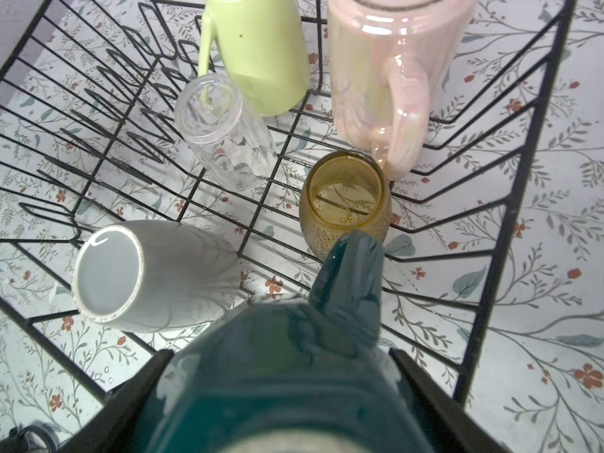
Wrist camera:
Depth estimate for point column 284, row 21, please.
19.9 cm.

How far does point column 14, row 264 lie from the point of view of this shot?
31.4 cm.

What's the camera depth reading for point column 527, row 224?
23.4 cm.

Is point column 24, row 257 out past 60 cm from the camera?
No.

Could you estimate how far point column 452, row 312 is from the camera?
22.7 cm.

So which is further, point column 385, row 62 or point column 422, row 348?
Point column 422, row 348.

